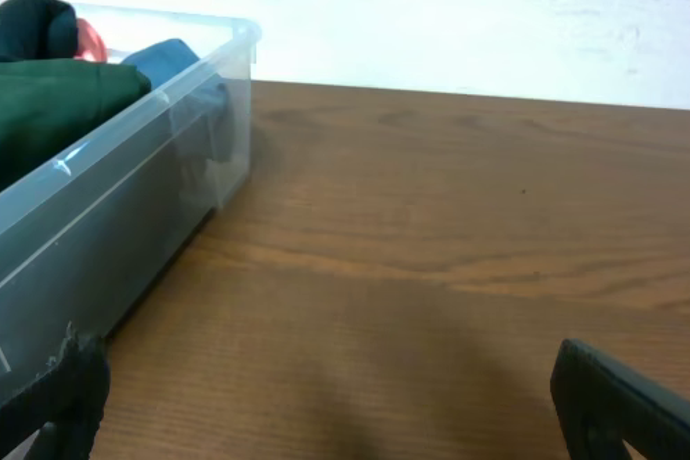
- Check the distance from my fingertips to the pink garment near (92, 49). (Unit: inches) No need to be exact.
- 15 in
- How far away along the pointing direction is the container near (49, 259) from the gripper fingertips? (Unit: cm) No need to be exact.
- 11 cm
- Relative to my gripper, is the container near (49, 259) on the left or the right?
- left
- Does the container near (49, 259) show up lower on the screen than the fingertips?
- no
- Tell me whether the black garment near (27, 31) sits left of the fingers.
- yes
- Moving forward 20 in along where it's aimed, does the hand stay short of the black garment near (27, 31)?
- no
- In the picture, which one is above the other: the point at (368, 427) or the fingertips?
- the fingertips
